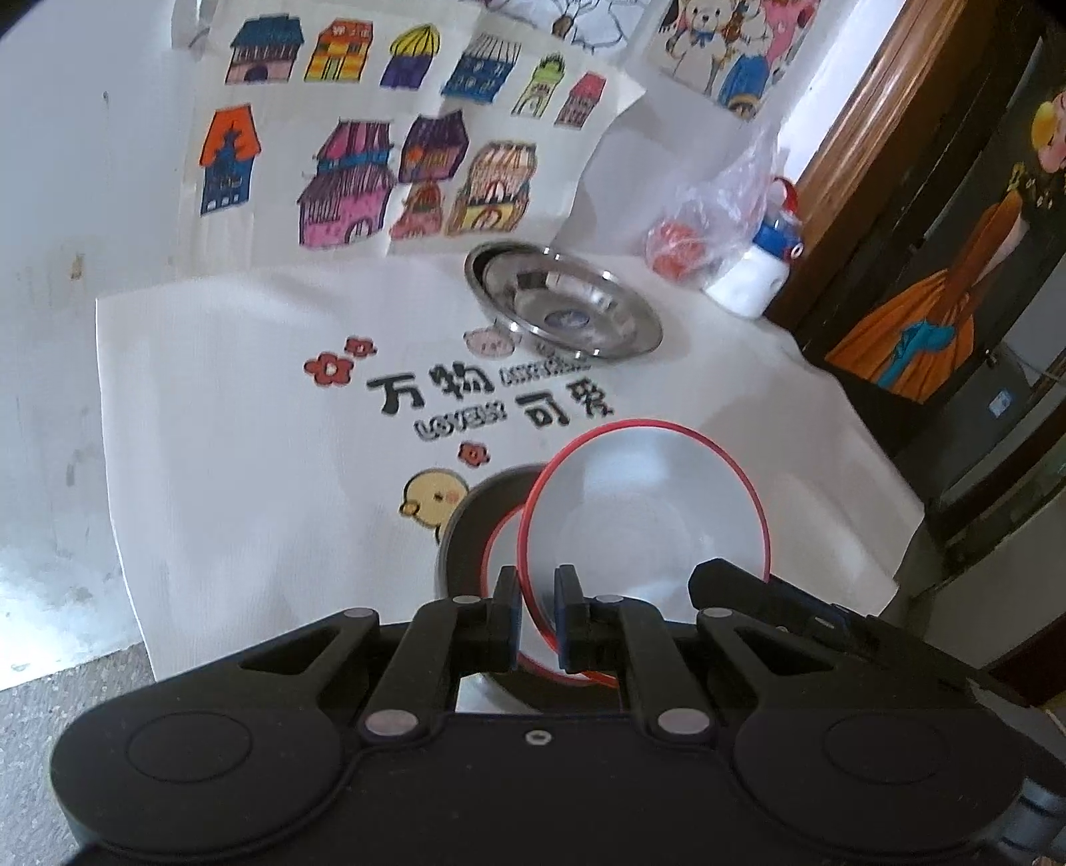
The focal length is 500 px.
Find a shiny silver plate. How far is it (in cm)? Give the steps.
Location: (553, 296)
Edge pixels: (466, 261), (658, 346)
Apparent span = √((658 - 466)² + (346 - 261)²) = 210 px
True span ≈ 17.2 cm
Distance from the camera = focal length × true span / apparent span = 500 × 17.2 / 210 = 41.0 cm
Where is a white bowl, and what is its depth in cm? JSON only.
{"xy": [641, 500], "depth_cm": 18.1}
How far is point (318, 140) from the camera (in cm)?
27.9
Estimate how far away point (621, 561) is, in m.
0.18
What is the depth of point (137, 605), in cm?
16.4
